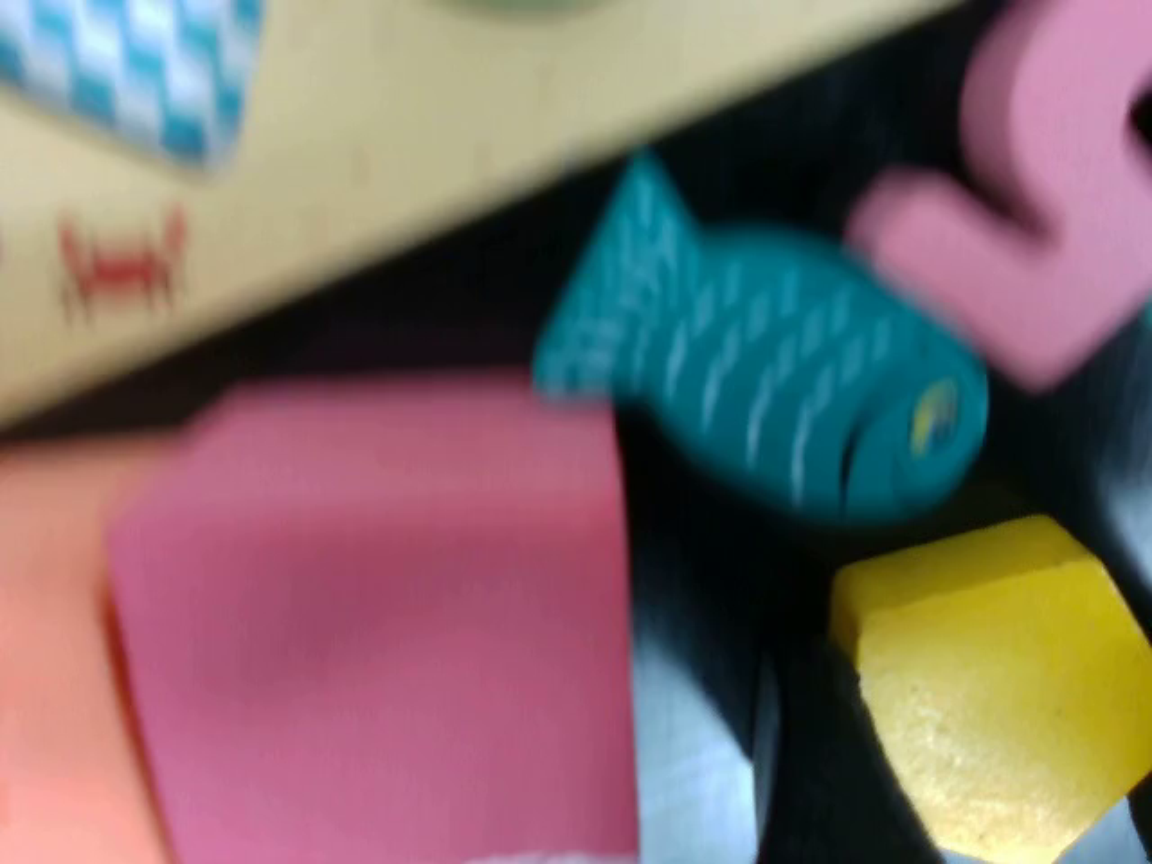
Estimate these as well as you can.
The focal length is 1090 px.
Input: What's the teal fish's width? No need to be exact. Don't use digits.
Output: One inch.
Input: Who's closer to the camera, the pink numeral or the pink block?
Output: The pink block.
